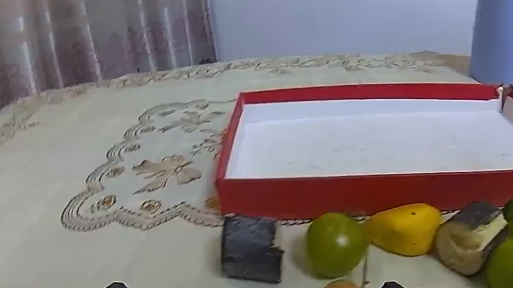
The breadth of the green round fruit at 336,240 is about 1.3 inches.
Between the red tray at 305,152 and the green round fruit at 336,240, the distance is 6.0 inches.
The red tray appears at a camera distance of 13.4 inches.
